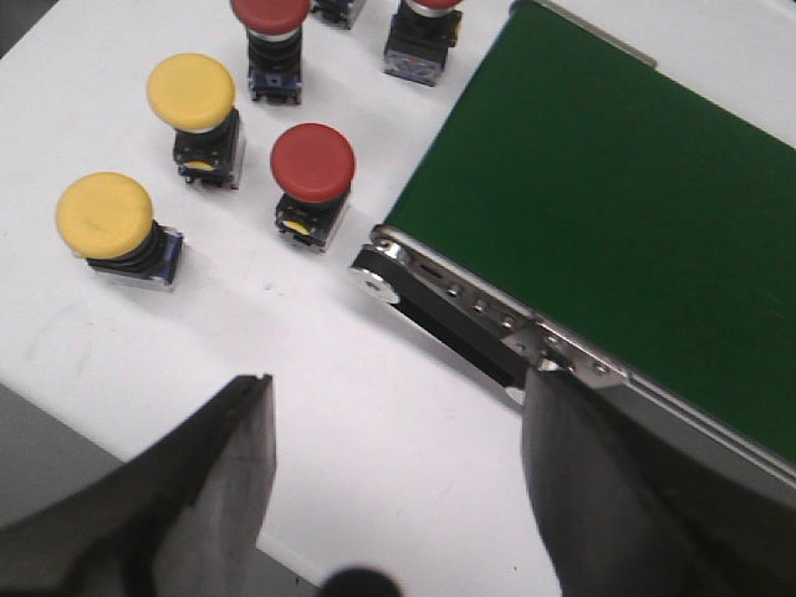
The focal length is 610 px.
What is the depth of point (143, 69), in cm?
35.8
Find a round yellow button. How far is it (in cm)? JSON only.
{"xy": [103, 212], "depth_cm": 25.5}
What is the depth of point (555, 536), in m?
0.103
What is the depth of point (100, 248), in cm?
25.1
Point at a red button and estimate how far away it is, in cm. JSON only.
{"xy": [314, 162], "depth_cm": 27.2}
